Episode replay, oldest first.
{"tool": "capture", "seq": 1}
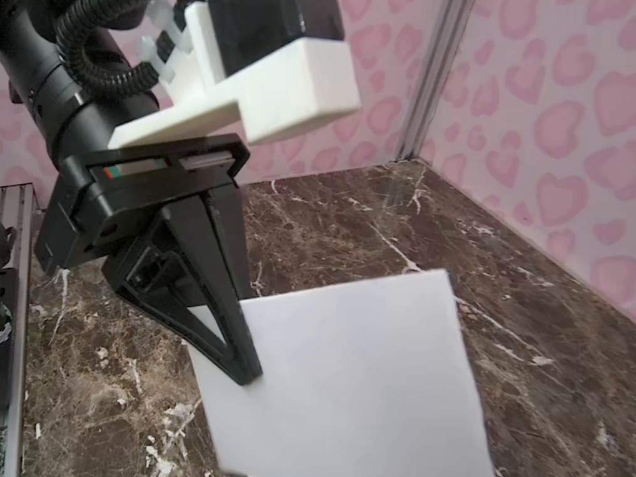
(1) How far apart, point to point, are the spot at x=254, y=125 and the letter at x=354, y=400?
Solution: About 0.099 metres.
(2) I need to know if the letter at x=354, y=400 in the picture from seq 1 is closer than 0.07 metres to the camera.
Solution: Nope.
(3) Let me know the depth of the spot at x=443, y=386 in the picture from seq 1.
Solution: Its depth is about 0.149 metres.
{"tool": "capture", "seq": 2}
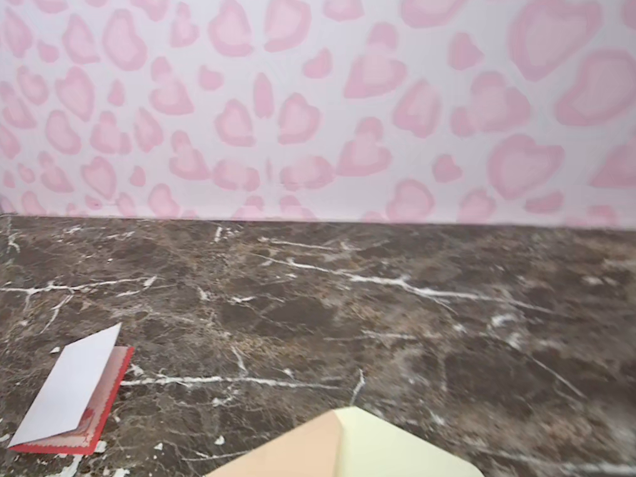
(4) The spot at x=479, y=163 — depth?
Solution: 0.593 metres or so.
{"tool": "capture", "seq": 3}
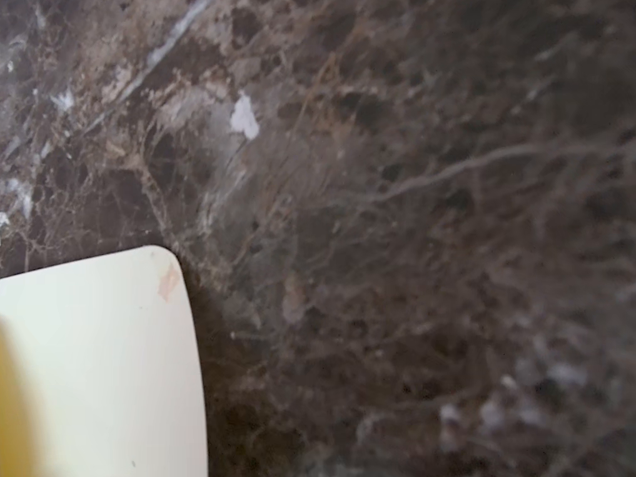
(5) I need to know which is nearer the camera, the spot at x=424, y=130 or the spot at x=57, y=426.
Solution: Going with the spot at x=424, y=130.
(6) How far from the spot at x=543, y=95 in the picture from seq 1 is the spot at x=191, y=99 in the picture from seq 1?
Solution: About 0.703 metres.
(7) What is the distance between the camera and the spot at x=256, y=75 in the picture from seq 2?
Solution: Around 0.573 metres.
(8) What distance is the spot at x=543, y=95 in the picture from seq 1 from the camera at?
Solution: Approximately 0.737 metres.
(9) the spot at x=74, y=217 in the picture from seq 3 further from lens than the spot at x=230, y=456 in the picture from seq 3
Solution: Yep.
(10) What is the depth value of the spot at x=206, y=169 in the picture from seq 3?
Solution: Estimated at 0.122 metres.
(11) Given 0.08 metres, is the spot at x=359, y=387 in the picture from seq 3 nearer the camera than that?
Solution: Nope.
